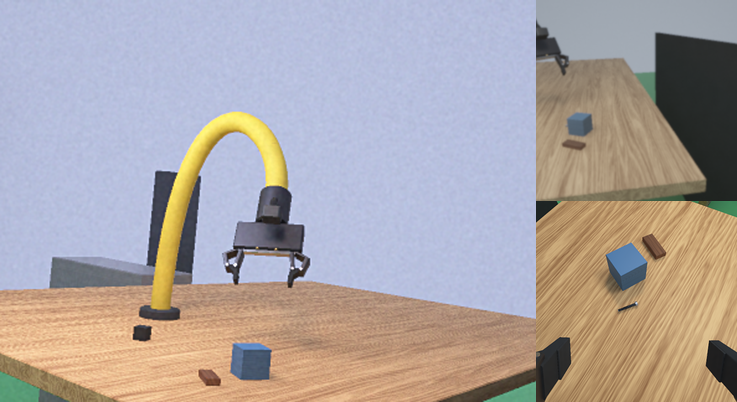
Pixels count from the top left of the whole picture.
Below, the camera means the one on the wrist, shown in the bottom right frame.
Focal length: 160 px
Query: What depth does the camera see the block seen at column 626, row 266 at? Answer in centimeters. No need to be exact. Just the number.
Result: 23
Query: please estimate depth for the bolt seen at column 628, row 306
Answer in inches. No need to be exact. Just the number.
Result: 10
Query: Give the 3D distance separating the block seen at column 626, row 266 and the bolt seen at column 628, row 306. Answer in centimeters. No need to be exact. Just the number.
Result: 6
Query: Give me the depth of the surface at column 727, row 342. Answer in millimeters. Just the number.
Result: 234
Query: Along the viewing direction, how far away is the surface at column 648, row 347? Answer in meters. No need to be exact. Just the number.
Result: 0.23
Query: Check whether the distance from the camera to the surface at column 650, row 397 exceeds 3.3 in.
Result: Yes
